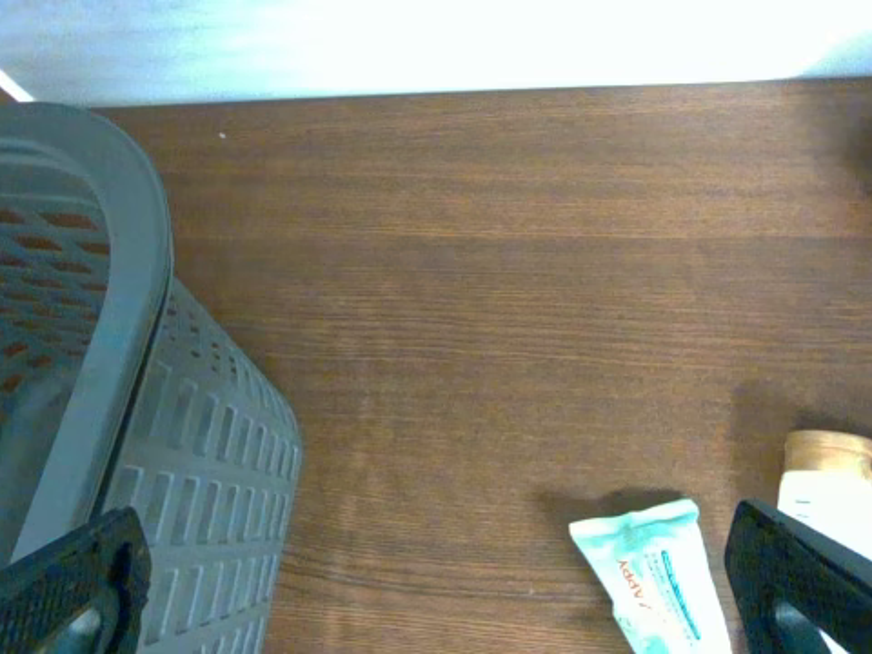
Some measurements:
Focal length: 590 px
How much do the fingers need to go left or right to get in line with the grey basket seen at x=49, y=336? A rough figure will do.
left: 29 cm
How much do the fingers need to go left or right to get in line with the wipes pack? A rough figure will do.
right: 12 cm
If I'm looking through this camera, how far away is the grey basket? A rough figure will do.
43 cm
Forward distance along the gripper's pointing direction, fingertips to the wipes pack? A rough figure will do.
19 cm
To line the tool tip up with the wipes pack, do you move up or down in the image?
down
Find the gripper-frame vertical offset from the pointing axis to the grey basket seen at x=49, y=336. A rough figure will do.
down: 12 cm
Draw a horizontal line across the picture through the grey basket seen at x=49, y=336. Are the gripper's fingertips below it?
yes
